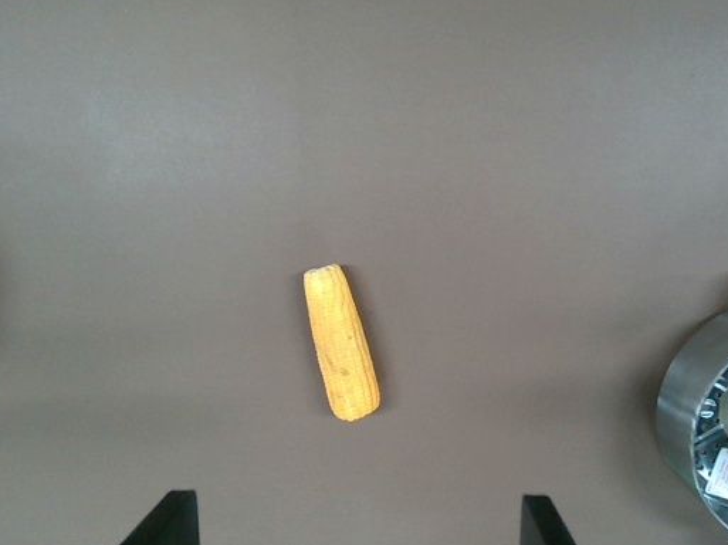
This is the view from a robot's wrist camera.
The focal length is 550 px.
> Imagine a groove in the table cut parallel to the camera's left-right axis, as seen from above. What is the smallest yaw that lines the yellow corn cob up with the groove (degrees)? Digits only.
76
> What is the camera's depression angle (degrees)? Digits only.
81
